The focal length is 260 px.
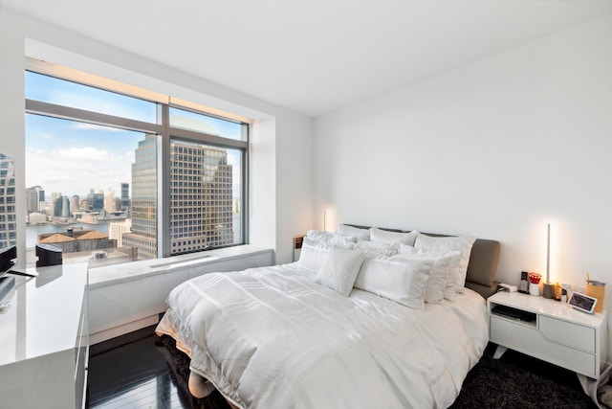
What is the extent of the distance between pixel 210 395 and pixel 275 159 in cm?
289

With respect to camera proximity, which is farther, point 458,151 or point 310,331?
point 458,151

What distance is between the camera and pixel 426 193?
9.98ft

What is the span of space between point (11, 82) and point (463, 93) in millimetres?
3942

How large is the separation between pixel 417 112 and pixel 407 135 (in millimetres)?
276

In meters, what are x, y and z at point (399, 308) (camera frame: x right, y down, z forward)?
(0.68, 0.77, 1.92)

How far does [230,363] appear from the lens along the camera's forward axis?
153 cm

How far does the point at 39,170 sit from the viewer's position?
260 cm

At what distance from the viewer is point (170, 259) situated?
3.31 metres

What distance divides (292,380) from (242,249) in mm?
2849

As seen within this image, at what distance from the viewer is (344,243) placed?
9.60 feet

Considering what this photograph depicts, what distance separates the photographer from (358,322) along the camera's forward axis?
1.71 metres

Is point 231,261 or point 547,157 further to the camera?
point 231,261

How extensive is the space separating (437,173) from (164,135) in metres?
3.39

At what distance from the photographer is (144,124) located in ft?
10.6

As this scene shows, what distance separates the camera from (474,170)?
8.77 ft

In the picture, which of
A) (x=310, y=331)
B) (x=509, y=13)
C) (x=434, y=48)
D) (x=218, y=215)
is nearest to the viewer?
(x=310, y=331)

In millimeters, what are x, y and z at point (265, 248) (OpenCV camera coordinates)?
(-616, 667, 3971)

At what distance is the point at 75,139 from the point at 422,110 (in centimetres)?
387

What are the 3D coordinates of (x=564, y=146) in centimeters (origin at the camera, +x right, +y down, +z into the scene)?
(216, -49, 219)

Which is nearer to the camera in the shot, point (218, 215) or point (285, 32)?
point (285, 32)

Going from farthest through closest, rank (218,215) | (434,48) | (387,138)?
1. (218,215)
2. (387,138)
3. (434,48)

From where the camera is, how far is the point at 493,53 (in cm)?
252
